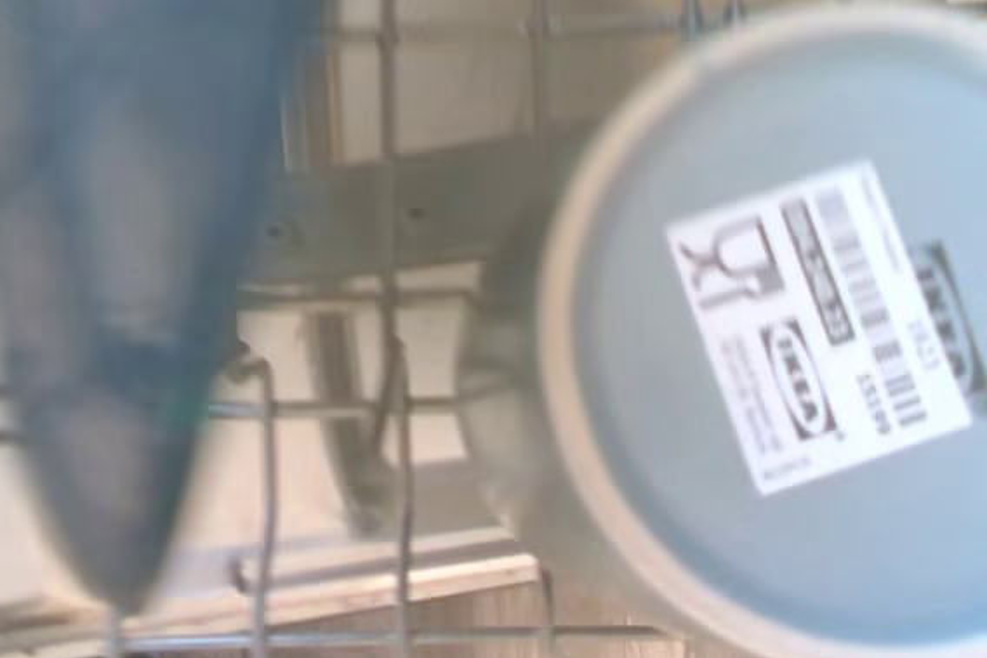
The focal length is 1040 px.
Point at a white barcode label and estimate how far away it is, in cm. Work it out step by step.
Pixel: (819, 330)
Opposite edges: (772, 194), (866, 461)
Size in pixels = √((866 − 772)² + (461 − 194)²) = 283 px
Real size ≈ 3.2 cm
Distance from the camera = focal length × real size / size in pixels = 1040 × 3.2 / 283 = 11.8 cm
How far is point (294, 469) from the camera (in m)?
0.477
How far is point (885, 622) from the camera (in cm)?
11.4
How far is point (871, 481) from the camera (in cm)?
11.7
